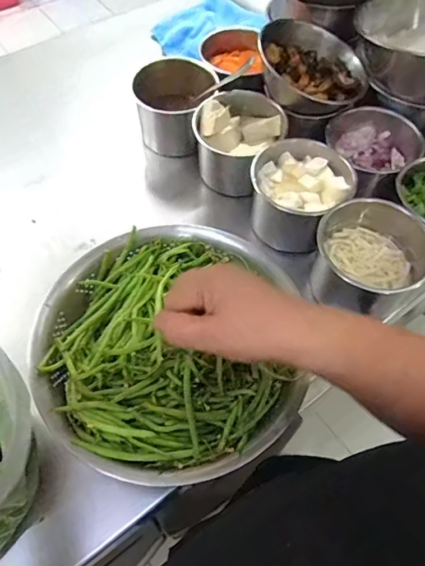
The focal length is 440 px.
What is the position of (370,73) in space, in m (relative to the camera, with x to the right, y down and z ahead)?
(0.209, -0.277, 0.586)

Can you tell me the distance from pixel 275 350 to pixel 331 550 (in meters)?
0.192

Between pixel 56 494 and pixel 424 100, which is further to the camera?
pixel 424 100

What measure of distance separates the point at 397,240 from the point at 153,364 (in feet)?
1.047

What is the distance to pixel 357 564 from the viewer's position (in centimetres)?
35.6

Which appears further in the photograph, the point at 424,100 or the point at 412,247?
the point at 424,100

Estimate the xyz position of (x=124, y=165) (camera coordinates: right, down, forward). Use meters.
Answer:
(-0.199, -0.266, 0.998)

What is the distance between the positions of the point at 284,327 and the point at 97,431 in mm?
187

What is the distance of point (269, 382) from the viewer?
0.416 meters

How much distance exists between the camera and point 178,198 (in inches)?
26.00

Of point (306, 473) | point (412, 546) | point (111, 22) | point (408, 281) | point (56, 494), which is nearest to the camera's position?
point (412, 546)

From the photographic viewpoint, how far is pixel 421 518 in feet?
1.151

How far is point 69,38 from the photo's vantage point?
85.3 centimetres

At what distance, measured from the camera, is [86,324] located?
44.3 centimetres

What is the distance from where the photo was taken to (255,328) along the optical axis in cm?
30.5

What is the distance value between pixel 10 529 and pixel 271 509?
0.226 m

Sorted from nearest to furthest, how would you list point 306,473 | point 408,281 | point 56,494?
point 306,473 → point 56,494 → point 408,281

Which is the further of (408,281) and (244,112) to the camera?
(244,112)

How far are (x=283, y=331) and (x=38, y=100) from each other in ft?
2.741

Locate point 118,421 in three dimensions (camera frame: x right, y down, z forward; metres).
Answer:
(-0.080, 0.116, 0.373)

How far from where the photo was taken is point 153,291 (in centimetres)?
45.4

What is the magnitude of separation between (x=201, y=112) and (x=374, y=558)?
51.1 centimetres

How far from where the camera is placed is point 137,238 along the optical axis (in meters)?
0.477
